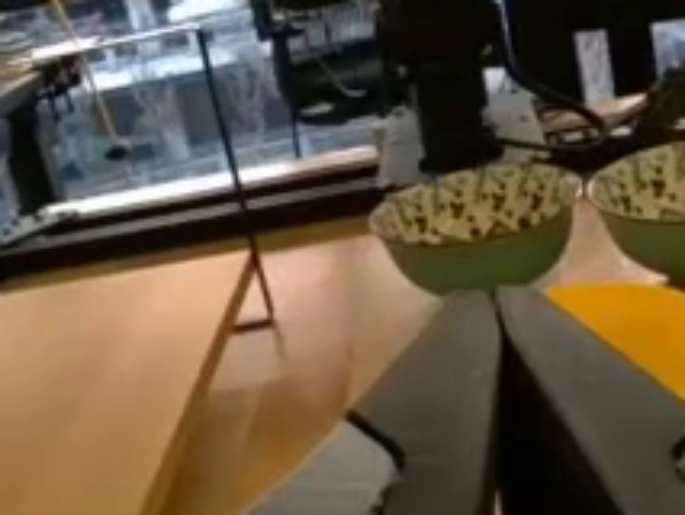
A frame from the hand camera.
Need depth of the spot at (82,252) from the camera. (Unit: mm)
818 mm
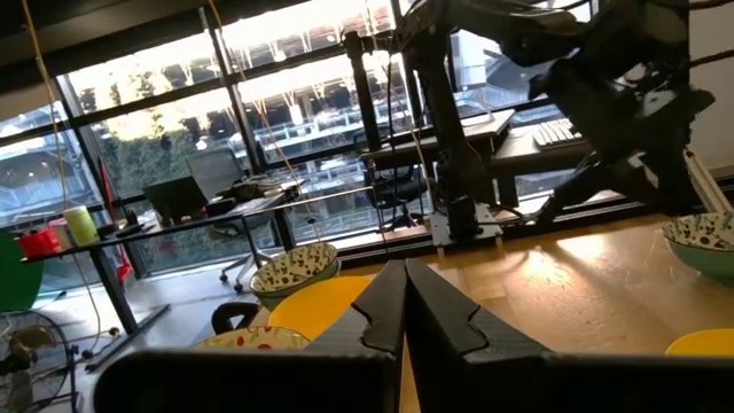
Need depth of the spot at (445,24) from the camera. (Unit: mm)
586 mm
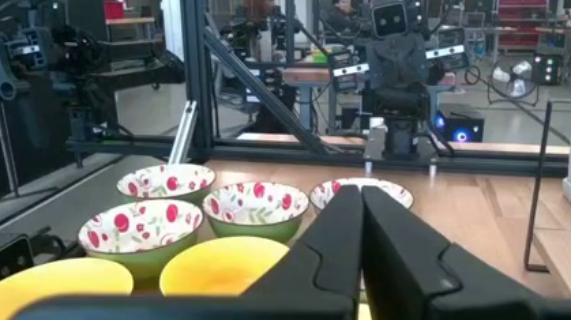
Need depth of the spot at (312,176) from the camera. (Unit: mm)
722 mm
